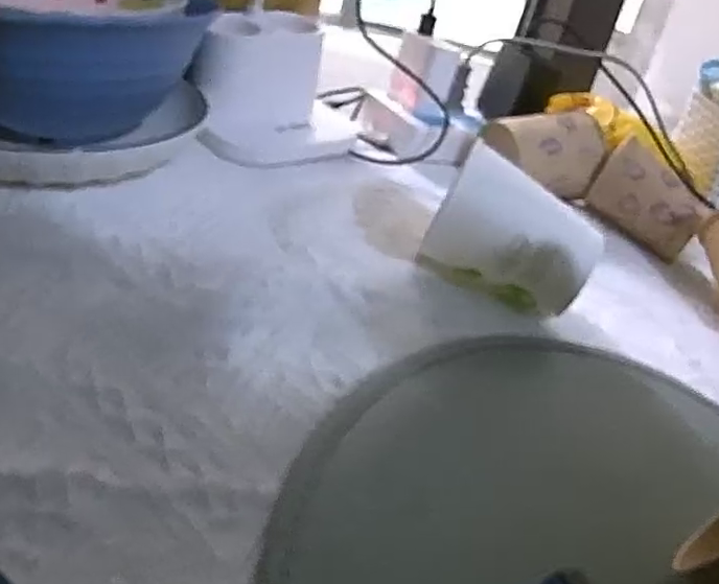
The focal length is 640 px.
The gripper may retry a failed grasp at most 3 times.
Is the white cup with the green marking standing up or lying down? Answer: The white cup is lying on its side.
What is the distance between the camera and the surface at 649,37 (centimeters)? A rough figure will do. Tell me briefly. Answer: Roughly 211 cm from the viewpoint.
Ranking the surface at 554,500 and the plate at 66,156 by distance from the camera, which comes out farther? Tell me briefly. Answer: Looks like the plate at 66,156.
Could you estimate how far the surface at 78,22 is from the camera (centimeters)? A rough figure will do. Tell me briefly. Answer: About 26 cm.
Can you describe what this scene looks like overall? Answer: A table with a white covering holds a blue bowl, a white device, paper cups and some dark cables. A large grey-green rounded object fills the lower right, and bright light comes in from behind. The picture is tilted and a bit blurry.
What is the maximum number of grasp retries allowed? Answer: At most 3 retries are allowed.
What distance is the point at 465,518 from the camera at (centimeters)? A rough figure will do. Answer in a sentence. Answer: It's 21 cm away.
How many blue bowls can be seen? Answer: One blue bowl.
